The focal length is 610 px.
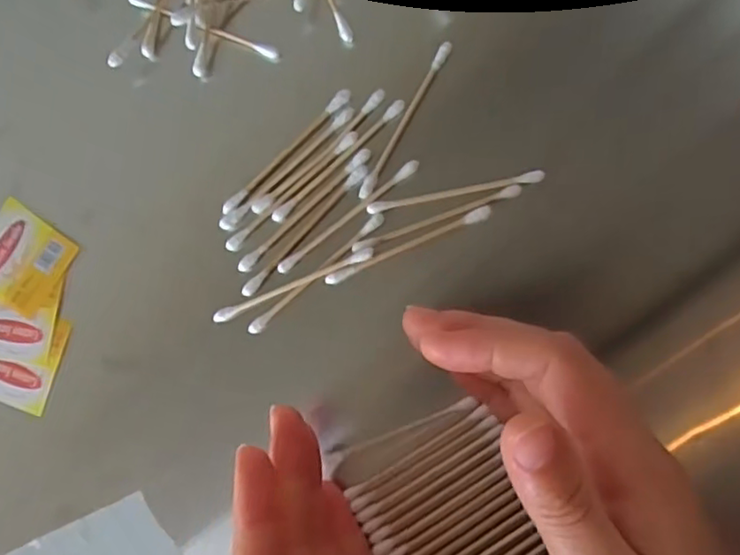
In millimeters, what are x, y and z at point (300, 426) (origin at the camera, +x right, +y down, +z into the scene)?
(-26, 55, 227)

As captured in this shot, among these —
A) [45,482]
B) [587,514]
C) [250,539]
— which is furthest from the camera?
[45,482]

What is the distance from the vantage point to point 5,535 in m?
0.271

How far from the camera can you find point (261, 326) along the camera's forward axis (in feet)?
0.846

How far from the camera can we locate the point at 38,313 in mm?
276

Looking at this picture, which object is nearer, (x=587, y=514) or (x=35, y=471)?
(x=587, y=514)

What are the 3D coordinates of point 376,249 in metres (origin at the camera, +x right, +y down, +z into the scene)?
(0.003, -0.012, 0.251)

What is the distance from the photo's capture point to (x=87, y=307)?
273 millimetres

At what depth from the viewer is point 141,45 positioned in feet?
0.897

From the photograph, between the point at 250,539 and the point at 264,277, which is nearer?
the point at 250,539

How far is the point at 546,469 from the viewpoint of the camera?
6.20 inches

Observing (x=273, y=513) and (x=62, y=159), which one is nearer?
(x=273, y=513)

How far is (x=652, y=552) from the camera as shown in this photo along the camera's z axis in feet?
0.518

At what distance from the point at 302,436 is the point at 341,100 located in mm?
137

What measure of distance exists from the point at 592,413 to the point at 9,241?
255 mm

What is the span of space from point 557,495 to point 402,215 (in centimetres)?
13.2

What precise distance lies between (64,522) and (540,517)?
0.213 metres

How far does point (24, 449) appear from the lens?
0.900 ft

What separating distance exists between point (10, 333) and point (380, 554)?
7.41 inches

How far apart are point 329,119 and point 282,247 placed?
0.189 ft

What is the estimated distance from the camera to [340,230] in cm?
25.7

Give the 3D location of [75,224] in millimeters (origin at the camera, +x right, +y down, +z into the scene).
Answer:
(-130, -24, 277)

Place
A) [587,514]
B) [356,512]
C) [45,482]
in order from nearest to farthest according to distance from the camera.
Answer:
[587,514]
[356,512]
[45,482]
